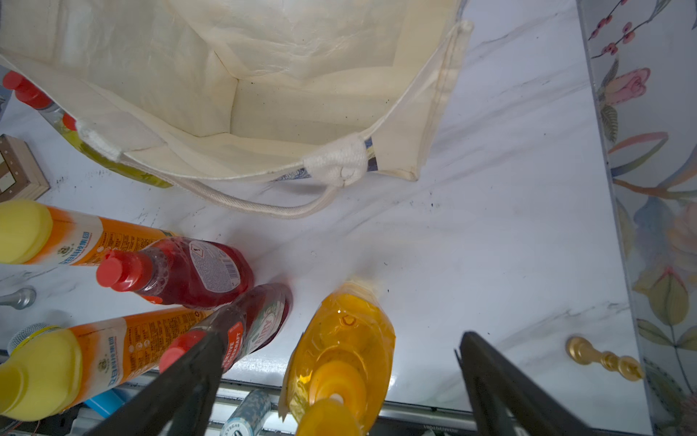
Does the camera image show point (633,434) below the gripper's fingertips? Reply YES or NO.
YES
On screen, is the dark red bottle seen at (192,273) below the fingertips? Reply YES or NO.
NO
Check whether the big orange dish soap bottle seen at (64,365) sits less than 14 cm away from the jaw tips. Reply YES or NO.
NO
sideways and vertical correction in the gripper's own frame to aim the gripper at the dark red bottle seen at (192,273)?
left 15.7 cm and down 8.3 cm
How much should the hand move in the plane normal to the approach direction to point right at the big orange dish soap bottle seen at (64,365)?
left 20.7 cm and down 9.1 cm
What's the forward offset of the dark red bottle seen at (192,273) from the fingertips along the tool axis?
13.7 cm
